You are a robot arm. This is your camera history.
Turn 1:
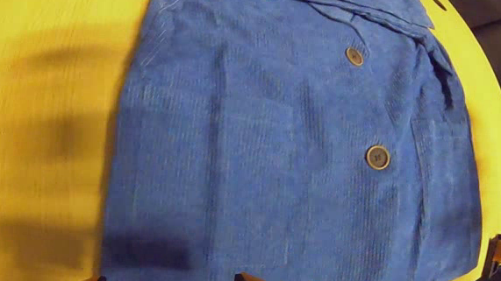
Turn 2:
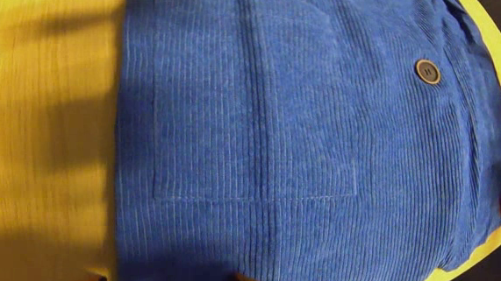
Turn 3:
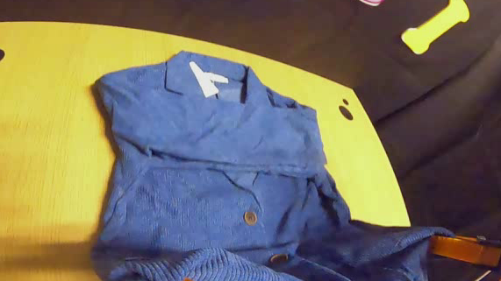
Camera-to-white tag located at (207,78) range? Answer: From the viewpoint of this photo, the white tag located at (207,78) is 53.7 centimetres away.
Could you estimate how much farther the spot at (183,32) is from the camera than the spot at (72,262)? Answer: Behind the spot at (72,262), at a greater camera distance, sits the spot at (183,32), by 32.1 centimetres.
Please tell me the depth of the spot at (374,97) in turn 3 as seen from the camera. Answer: In camera coordinates, the spot at (374,97) in turn 3 has a depth of 97.6 centimetres.
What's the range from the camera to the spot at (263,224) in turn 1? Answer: The distance between the camera and the spot at (263,224) in turn 1 comes out to 18.4 centimetres.
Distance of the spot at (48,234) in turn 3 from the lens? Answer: The distance between the camera and the spot at (48,234) in turn 3 comes out to 24.3 centimetres.
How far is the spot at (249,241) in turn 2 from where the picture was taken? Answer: Seen from the camera, the spot at (249,241) in turn 2 lies at a depth of 13.3 centimetres.
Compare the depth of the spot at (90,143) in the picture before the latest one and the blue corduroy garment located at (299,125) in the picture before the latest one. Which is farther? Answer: Between the spot at (90,143) in the picture before the latest one and the blue corduroy garment located at (299,125) in the picture before the latest one, the one lying at greater depth is the blue corduroy garment located at (299,125) in the picture before the latest one.
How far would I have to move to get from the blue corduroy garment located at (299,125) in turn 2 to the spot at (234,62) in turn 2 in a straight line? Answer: Between the blue corduroy garment located at (299,125) in turn 2 and the spot at (234,62) in turn 2, the distance is 5.0 centimetres.
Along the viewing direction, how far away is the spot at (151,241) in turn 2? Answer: The picture puts the spot at (151,241) in turn 2 at a depth of 11.8 centimetres.
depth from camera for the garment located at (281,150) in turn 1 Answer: The depth of the garment located at (281,150) in turn 1 is 20.6 centimetres.
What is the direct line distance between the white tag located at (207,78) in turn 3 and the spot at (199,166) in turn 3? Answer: The spot at (199,166) in turn 3 lies at a distance from the white tag located at (207,78) in turn 3 of about 22.8 centimetres.
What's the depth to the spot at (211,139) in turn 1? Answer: In camera coordinates, the spot at (211,139) in turn 1 has a depth of 19.0 centimetres.
